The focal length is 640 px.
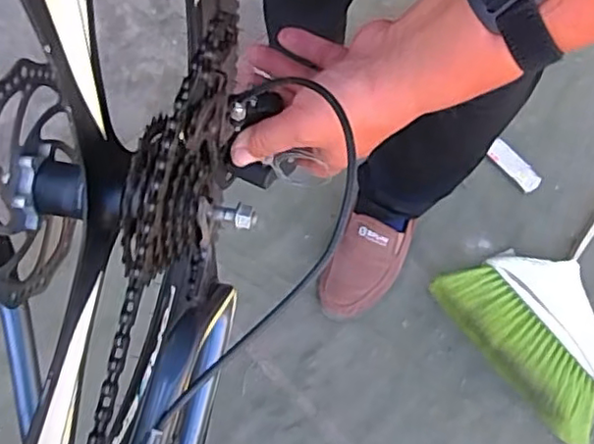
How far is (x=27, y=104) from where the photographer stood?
39.7 cm

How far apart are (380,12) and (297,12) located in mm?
324

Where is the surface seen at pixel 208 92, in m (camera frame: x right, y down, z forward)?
(-0.052, -0.076, 0.382)

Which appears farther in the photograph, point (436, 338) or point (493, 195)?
point (493, 195)

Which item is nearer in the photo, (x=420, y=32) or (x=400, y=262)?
(x=420, y=32)

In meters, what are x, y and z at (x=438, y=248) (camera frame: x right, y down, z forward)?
(0.215, 0.040, 0.957)

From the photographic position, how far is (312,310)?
92.5 cm

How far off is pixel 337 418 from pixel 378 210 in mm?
287

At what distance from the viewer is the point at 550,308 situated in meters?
0.880

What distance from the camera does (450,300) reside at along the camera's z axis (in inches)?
34.72

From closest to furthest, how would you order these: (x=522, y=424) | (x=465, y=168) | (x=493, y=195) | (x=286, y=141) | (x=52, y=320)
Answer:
(x=286, y=141) → (x=52, y=320) → (x=465, y=168) → (x=522, y=424) → (x=493, y=195)

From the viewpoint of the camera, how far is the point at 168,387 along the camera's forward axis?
0.331 m

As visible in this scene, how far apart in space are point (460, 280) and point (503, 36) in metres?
0.609

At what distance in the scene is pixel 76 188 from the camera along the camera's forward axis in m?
0.397

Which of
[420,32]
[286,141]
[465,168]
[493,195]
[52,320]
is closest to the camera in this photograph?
[420,32]

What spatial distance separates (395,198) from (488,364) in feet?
0.920

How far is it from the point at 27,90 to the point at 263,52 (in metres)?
0.155

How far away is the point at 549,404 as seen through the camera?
2.731 ft

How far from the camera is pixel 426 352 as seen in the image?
89.1 centimetres

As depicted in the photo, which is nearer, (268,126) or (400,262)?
(268,126)

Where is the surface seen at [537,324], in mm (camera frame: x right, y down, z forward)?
(341, 146, 882)

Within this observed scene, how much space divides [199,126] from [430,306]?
24.29 inches

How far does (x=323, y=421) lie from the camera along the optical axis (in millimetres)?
854
